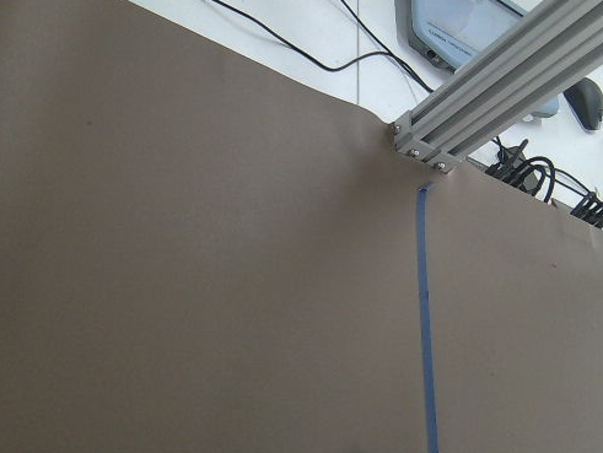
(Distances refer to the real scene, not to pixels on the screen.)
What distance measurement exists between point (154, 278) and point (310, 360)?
0.382 ft

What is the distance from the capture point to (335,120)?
0.494 m

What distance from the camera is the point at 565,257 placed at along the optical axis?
60.5cm

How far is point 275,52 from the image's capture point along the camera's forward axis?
25.89 inches

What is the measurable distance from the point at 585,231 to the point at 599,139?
1.484 feet

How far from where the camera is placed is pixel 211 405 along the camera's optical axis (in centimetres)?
33.1

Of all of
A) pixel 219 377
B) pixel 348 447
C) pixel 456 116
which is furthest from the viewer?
pixel 456 116

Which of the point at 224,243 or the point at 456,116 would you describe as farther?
the point at 456,116

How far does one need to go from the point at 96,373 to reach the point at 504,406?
1.062 feet

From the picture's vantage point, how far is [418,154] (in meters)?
0.514

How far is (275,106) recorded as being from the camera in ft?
1.520

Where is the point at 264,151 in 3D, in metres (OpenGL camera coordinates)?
(-0.028, 0.057, -0.437)

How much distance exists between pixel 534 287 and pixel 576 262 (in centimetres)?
9.6

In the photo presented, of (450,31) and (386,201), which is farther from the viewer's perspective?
(450,31)

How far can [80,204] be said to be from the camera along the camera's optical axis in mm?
342

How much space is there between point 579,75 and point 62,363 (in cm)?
40.1

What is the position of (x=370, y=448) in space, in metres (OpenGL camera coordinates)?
(0.046, -0.148, -0.373)

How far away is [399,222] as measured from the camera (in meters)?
0.485

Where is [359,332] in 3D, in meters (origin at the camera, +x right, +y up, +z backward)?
(0.042, -0.077, -0.412)

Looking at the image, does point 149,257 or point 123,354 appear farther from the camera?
point 149,257

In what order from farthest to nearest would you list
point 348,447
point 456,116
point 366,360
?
point 456,116, point 366,360, point 348,447

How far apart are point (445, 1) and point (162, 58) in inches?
23.29

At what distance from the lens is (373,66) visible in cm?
74.7
